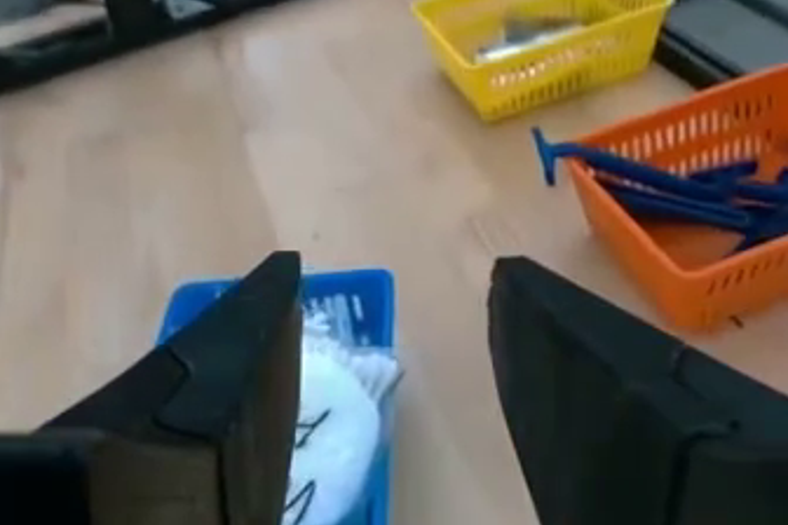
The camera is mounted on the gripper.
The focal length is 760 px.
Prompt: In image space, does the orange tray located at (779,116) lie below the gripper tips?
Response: No.

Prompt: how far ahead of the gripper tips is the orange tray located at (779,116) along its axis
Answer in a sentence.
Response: The along-axis distance from the fingertips to the orange tray located at (779,116) works out to 30.9 centimeters.

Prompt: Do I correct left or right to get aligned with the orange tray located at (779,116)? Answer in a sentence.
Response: From the hand's current position, the orange tray located at (779,116) is to the right.

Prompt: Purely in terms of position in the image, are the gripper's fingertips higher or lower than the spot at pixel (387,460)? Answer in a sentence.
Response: The gripper's fingertips are higher in the image.

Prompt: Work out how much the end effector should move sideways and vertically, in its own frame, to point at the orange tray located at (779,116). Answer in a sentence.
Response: It's 24.9 centimeters right and 7.5 centimeters down in the gripper's frame.

